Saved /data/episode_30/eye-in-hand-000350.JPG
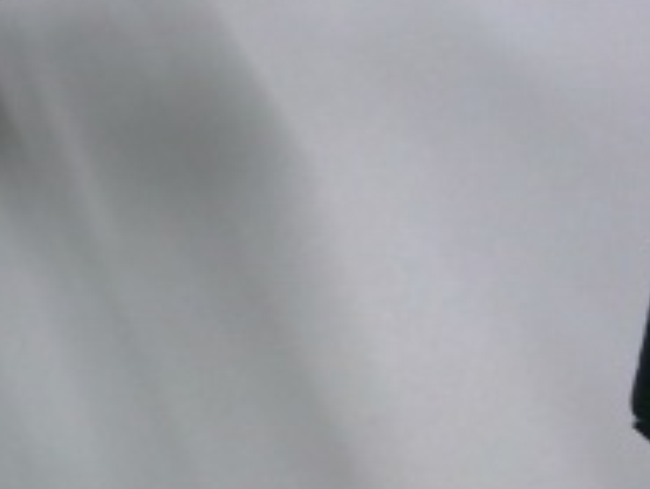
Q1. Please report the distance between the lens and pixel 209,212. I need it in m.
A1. 0.284

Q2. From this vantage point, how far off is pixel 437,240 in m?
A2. 0.280

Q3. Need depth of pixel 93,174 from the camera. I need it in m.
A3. 0.289

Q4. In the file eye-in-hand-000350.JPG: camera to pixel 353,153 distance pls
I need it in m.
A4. 0.292

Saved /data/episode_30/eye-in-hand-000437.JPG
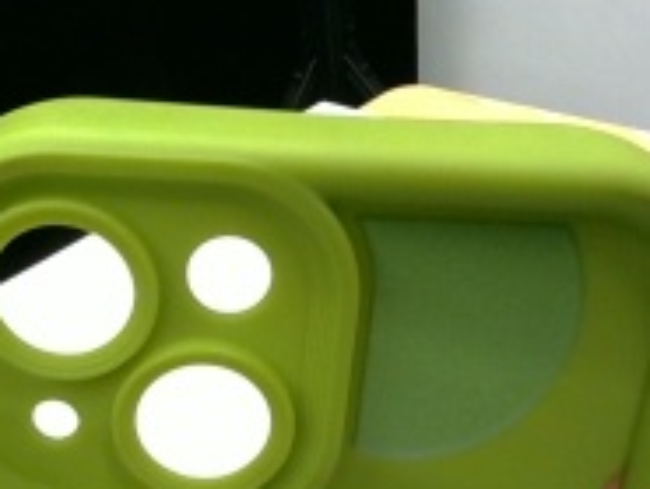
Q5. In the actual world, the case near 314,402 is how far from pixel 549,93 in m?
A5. 1.686

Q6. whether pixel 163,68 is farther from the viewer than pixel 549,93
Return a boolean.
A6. false

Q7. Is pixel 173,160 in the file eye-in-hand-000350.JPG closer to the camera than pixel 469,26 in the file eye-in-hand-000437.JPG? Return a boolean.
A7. true

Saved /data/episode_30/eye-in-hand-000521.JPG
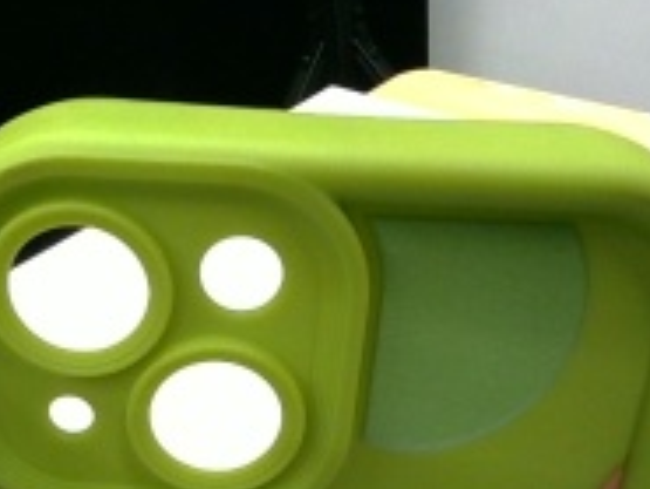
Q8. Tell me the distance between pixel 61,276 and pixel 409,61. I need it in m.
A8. 1.275

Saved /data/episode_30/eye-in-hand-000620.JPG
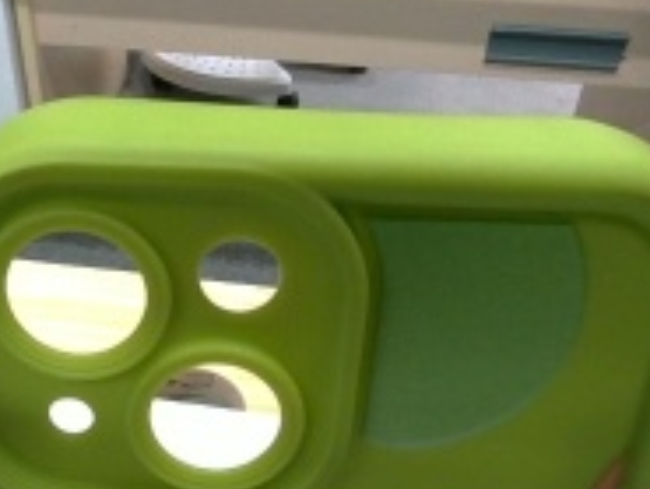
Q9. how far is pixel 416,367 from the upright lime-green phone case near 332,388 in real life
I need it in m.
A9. 0.009

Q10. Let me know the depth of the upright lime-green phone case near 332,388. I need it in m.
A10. 0.078

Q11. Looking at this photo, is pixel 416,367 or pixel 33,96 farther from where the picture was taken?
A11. pixel 33,96

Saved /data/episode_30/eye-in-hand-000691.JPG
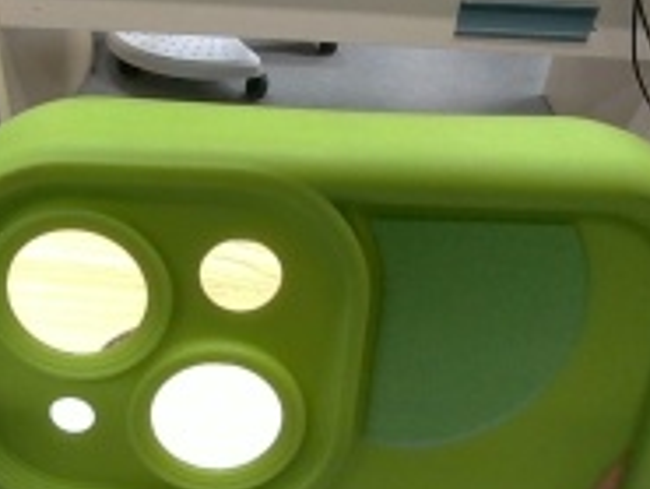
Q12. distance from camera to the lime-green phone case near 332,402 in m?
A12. 0.078

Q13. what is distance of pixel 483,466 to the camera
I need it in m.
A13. 0.085

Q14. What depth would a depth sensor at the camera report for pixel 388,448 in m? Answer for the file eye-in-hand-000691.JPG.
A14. 0.083

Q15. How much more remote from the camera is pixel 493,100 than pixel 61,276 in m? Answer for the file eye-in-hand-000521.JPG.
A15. 0.163

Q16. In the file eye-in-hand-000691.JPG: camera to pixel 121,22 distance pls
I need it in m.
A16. 1.270

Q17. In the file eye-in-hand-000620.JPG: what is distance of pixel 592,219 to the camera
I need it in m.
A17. 0.076

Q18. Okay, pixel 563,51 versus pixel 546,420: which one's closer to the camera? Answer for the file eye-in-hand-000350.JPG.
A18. pixel 546,420

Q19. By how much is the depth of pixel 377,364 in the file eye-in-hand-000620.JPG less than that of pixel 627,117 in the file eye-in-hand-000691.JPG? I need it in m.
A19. 1.400

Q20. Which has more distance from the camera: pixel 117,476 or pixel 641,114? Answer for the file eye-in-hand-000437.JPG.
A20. pixel 641,114

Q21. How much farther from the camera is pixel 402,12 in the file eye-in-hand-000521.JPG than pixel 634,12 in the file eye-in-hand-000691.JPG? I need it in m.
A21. 0.283

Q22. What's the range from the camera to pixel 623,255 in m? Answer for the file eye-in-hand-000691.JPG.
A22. 0.077

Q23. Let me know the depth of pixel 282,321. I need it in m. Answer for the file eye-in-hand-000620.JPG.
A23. 0.076

